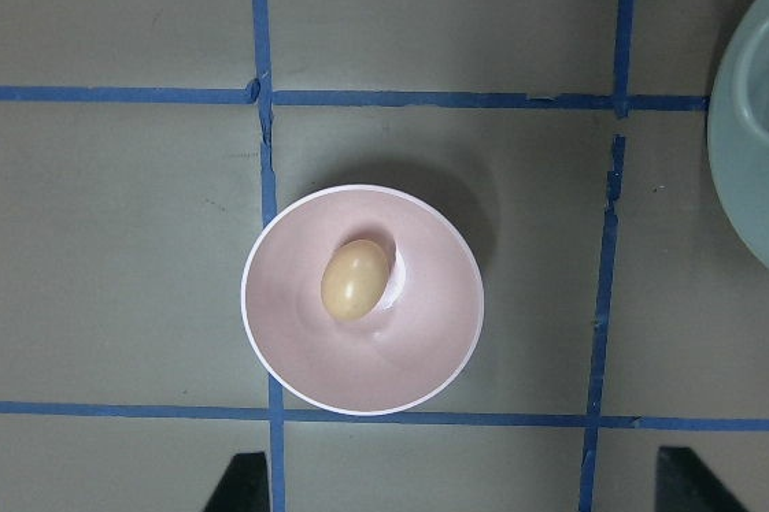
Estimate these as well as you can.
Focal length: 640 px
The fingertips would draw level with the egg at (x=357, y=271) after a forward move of 267 millimetres.
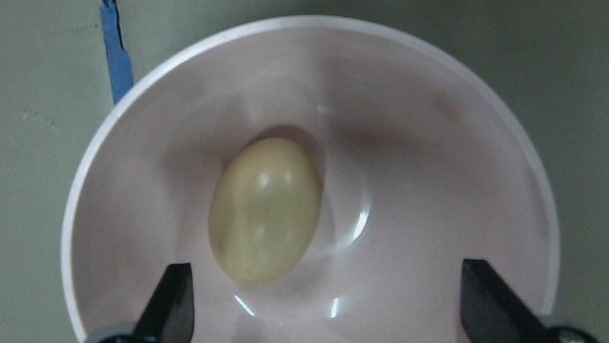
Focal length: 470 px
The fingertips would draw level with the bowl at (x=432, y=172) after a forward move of 28 millimetres.
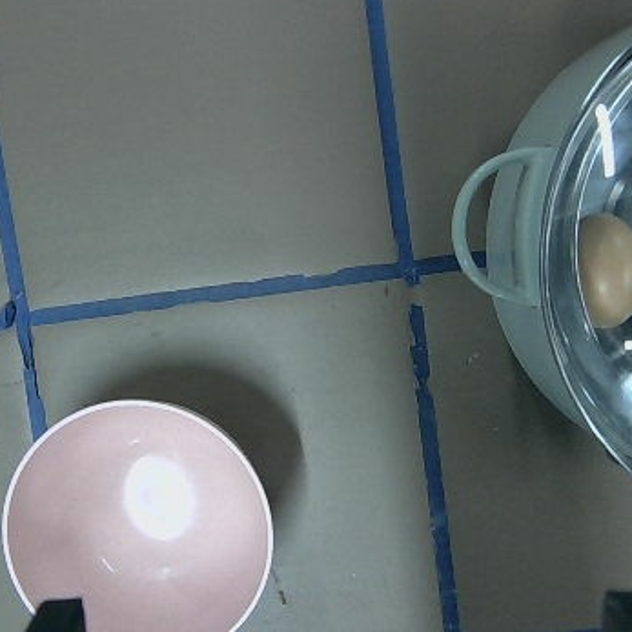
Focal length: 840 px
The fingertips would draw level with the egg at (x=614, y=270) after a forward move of 269 millimetres.
